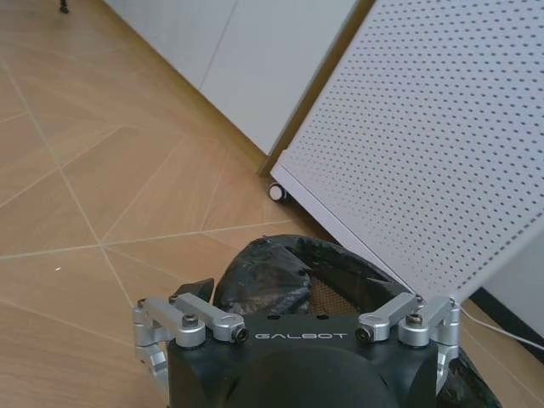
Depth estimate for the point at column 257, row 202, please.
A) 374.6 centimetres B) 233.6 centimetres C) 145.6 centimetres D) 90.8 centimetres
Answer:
D) 90.8 centimetres
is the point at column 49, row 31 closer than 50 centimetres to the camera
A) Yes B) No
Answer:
B) No
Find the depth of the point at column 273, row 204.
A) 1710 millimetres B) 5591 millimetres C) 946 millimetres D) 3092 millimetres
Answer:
C) 946 millimetres
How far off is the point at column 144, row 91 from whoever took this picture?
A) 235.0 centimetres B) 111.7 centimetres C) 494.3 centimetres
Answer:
B) 111.7 centimetres
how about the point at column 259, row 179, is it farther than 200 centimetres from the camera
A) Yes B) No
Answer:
B) No
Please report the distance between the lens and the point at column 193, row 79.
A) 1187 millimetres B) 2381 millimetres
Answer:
A) 1187 millimetres
